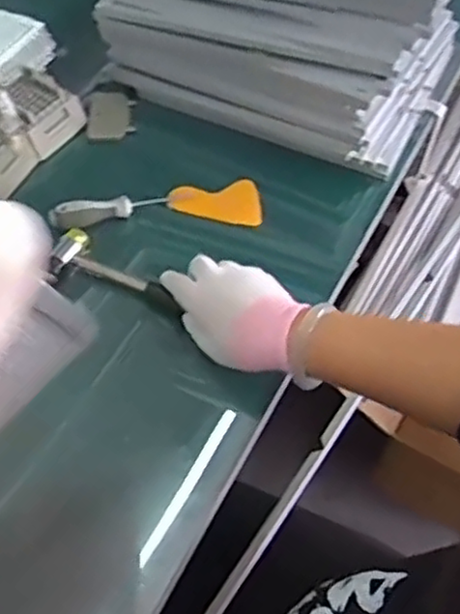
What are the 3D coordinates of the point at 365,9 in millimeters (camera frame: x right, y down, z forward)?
(128, -281, 653)

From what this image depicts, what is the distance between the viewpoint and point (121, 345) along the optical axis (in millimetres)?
720

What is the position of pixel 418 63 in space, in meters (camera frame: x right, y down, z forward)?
(0.222, -0.287, 0.818)

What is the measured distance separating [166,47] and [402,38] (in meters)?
0.269

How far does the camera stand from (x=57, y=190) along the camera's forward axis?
878 millimetres

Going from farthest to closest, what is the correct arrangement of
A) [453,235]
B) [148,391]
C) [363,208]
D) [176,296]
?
[453,235]
[363,208]
[148,391]
[176,296]

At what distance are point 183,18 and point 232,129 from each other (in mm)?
151

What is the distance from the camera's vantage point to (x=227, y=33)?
72.8 centimetres

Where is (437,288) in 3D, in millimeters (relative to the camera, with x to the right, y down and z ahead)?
(273, -25, 916)

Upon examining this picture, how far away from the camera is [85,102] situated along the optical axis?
844 mm

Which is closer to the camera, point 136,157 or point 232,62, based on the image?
point 232,62

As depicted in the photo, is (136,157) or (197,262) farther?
(136,157)

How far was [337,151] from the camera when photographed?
782mm

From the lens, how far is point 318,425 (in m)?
0.842

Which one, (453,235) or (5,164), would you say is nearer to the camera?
(5,164)

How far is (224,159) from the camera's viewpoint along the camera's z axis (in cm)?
86.5

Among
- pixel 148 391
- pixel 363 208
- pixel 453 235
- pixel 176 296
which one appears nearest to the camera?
pixel 176 296

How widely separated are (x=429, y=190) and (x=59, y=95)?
0.516 meters

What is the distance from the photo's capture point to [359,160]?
0.784 meters

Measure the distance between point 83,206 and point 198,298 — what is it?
7.56 inches

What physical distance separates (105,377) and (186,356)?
90mm

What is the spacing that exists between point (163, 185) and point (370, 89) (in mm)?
308

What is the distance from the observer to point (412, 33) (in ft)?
2.187
